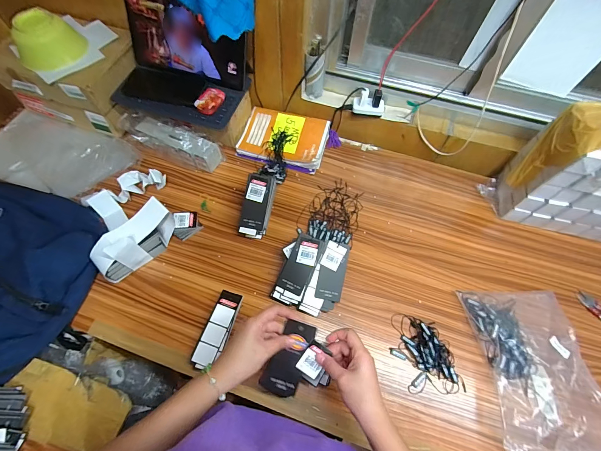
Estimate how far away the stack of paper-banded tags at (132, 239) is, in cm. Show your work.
Edges: (98, 271), (170, 213)
Real size ≈ 17.6 cm
Size in the image = √((170 - 98)² + (271 - 213)²) = 92 px
Focal length ≈ 290 px
Distance = focal length × real size / size in the image = 290 × 17.6 / 92 = 55.5 cm
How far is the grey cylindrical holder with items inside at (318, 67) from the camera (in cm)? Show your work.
Edges: (316, 34), (313, 99)
Real size ≈ 14.8 cm
Size in the image = √((316 - 313)² + (99 - 34)²) = 65 px
Distance = focal length × real size / size in the image = 290 × 14.8 / 65 = 66.0 cm
